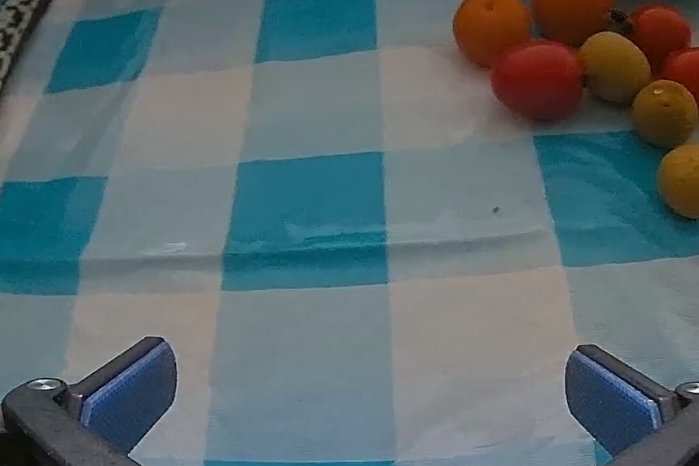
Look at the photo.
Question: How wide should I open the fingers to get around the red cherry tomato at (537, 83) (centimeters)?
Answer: approx. 3.3 centimeters

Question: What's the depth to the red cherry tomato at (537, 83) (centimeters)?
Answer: approx. 20.8 centimeters

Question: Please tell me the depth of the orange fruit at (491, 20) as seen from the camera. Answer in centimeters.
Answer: approx. 22.8 centimeters

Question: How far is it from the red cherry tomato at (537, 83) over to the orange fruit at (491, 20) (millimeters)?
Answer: approx. 37 millimeters

